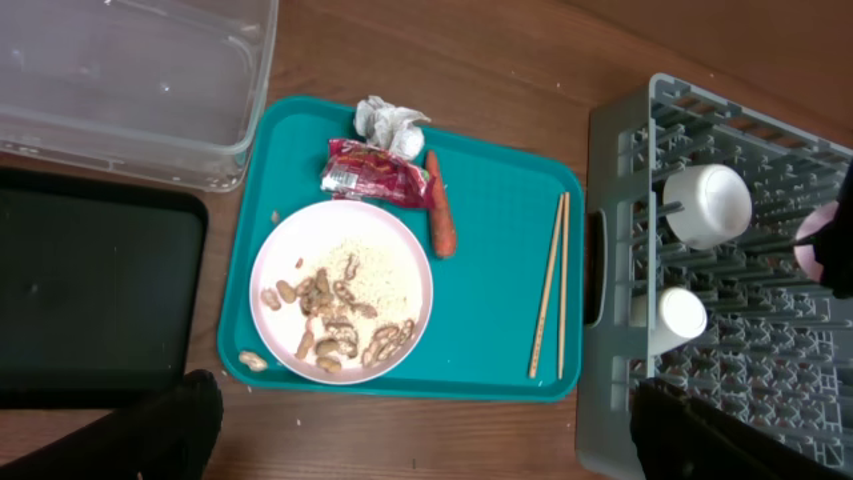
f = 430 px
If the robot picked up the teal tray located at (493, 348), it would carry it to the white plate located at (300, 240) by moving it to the left in the frame.
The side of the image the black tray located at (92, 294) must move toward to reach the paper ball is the right.
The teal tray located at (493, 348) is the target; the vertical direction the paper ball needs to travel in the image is down.
